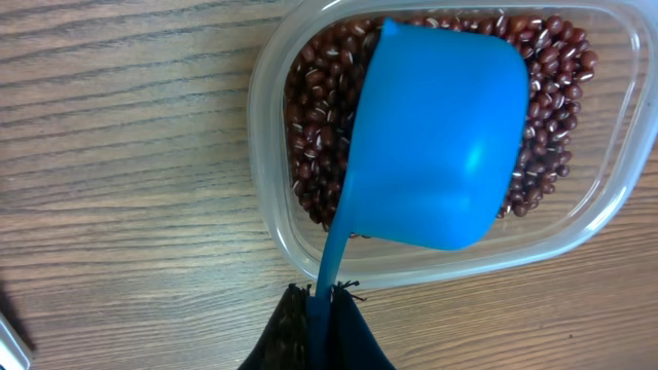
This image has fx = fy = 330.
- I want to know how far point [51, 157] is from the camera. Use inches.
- 6.4 inches
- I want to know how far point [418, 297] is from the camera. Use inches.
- 10.0 inches
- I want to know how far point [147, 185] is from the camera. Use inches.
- 7.0 inches
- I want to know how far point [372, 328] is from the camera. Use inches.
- 10.2 inches
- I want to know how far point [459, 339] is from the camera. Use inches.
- 11.2 inches
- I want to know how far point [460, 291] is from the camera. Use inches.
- 10.2 inches
